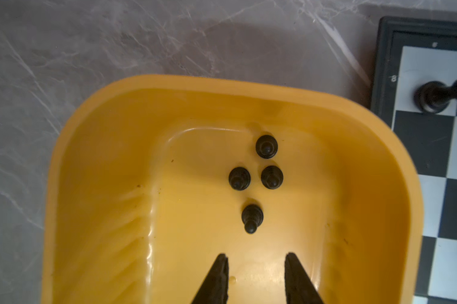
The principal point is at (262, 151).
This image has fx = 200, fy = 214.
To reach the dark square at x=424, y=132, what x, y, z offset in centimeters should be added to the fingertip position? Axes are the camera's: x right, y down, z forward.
(10.3, -6.1, 3.1)

